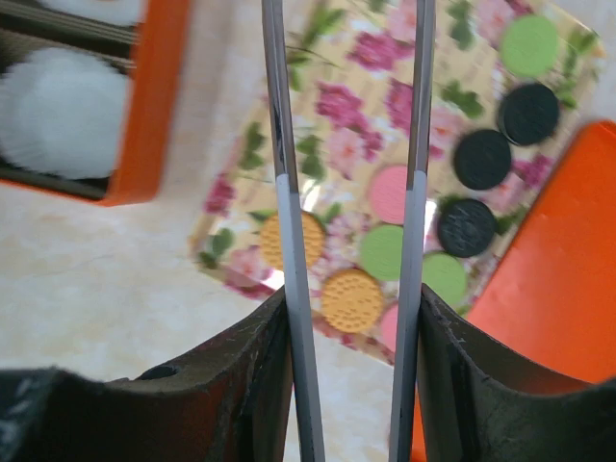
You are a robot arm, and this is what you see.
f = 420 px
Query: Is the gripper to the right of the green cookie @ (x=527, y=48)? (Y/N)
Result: N
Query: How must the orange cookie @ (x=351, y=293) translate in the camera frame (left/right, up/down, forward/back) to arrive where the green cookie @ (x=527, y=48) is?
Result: right: 5.2 inches; up: 7.3 inches; back: 0.2 inches
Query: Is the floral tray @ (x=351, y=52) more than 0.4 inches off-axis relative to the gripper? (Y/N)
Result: Y
